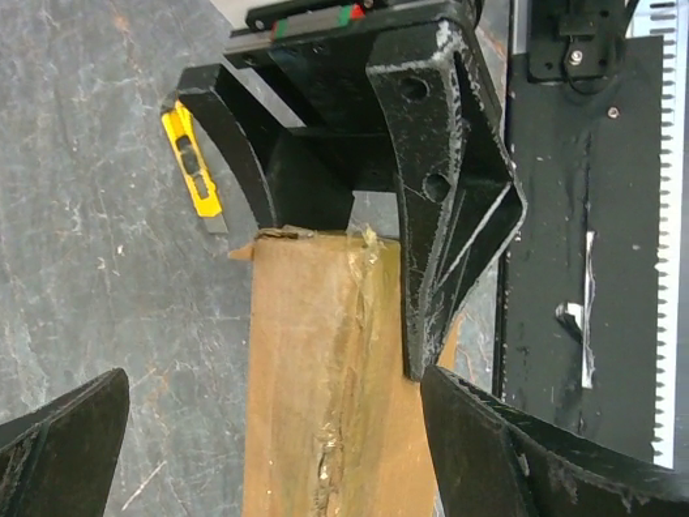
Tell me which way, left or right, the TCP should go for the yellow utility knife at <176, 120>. left
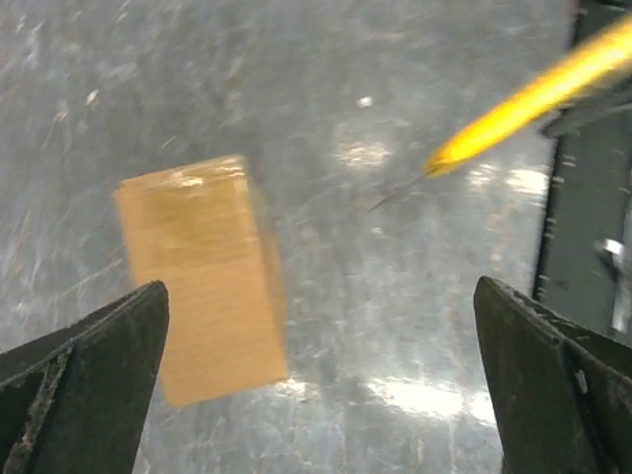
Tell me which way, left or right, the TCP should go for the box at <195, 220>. left
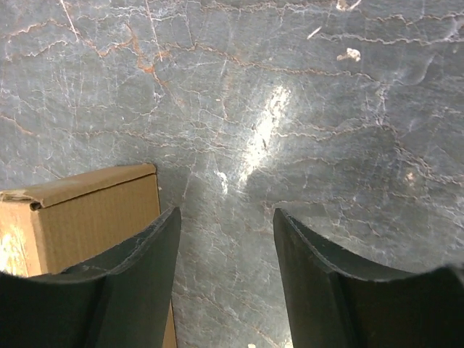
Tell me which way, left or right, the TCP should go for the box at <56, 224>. left
